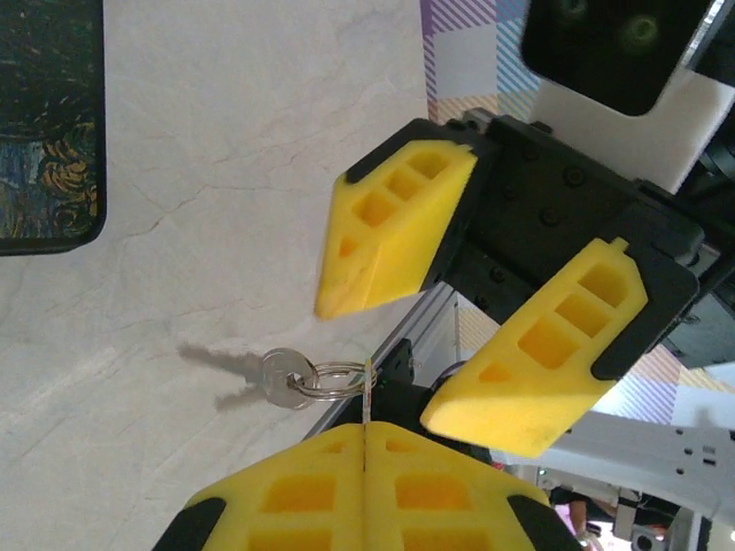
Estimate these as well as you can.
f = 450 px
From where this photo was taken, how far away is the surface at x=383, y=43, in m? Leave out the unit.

0.482

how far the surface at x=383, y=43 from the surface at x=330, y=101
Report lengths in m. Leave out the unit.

0.129

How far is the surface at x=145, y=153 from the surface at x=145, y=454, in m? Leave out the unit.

0.180

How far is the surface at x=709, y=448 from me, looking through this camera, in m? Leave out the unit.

0.366

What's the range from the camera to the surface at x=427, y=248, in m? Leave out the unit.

0.147

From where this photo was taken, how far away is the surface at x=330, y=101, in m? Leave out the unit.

0.408

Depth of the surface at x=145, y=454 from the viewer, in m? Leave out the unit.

0.273

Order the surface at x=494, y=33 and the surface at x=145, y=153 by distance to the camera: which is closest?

surface at x=145, y=153

